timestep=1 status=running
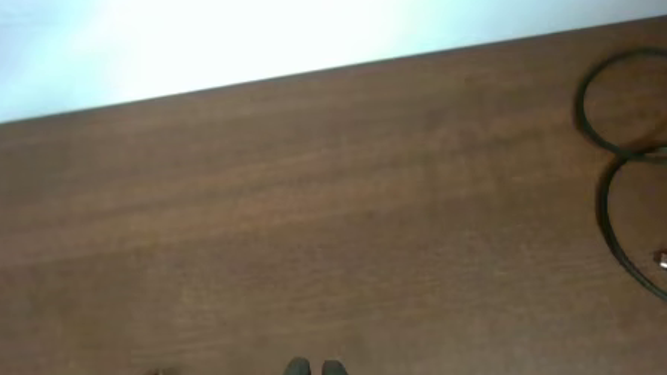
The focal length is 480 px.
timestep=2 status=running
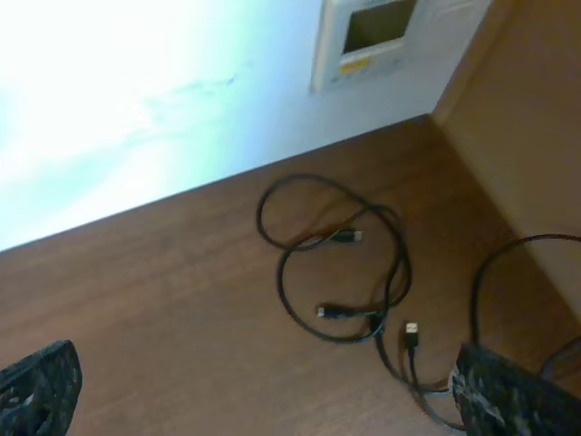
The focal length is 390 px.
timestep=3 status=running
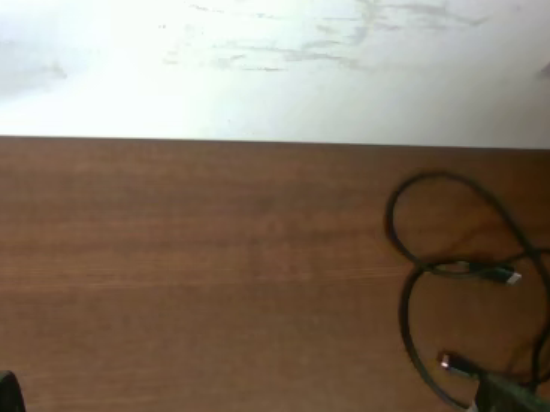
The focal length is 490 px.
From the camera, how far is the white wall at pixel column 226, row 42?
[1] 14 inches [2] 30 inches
[1]
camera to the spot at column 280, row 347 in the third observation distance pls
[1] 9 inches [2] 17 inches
[2]
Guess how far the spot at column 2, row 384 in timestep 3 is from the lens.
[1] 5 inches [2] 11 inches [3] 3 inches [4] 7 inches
[3]
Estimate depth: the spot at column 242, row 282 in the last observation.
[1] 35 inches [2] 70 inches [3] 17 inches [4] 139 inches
[3]
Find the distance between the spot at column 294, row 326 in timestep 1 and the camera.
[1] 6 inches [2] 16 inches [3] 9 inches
[2]
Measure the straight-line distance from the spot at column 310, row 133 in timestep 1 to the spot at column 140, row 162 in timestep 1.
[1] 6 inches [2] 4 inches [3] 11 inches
[1]
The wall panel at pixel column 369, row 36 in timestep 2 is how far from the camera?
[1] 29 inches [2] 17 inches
[2]
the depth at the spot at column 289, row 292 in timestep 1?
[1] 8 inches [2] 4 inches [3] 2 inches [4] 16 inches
[4]
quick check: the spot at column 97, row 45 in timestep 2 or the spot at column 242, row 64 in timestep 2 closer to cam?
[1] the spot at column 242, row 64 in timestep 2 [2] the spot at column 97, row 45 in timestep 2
[2]
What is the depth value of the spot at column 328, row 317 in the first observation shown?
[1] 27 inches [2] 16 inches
[2]
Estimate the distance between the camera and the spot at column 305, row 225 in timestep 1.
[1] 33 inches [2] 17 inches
[2]
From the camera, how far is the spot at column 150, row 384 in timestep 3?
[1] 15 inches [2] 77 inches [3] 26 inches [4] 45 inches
[1]
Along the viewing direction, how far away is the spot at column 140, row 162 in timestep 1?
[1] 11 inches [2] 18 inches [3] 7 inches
[2]
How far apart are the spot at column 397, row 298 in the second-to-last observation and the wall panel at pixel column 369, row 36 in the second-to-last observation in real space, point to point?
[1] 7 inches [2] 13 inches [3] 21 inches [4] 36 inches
[2]
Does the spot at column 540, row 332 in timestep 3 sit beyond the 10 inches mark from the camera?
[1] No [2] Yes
[2]
